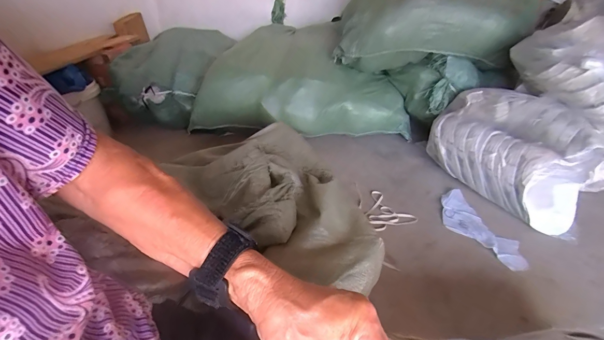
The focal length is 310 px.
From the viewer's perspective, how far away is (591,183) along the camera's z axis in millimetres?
913

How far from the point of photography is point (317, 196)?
0.70 m

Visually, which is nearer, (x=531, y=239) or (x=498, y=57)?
(x=531, y=239)

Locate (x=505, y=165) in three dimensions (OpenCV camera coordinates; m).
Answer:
(0.563, -0.012, 0.851)

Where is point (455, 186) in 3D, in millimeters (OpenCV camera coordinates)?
(515, 55, 1031)

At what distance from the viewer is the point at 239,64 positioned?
1.46m

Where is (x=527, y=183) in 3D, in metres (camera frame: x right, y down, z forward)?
(0.590, 0.035, 0.804)

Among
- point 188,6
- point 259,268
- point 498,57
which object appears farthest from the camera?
point 188,6

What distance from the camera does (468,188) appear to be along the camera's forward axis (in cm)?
100.6

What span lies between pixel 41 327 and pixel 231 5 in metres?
2.33

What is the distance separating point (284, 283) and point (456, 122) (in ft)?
3.27

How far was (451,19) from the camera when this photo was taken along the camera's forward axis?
1.09 metres

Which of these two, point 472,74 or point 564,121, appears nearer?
point 564,121

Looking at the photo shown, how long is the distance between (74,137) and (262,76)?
3.873 feet

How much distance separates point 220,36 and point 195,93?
517 mm

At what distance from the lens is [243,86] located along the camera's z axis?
133.6 cm

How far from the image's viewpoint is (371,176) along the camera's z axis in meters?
1.16

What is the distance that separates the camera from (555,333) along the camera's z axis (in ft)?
1.73

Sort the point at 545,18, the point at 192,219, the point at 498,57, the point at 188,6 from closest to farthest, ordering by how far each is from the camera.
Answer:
the point at 192,219, the point at 498,57, the point at 545,18, the point at 188,6

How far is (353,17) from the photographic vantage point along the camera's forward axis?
1.49 meters

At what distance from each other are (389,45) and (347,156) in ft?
1.57

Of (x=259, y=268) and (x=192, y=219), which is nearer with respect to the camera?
(x=259, y=268)

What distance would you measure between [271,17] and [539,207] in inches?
72.77
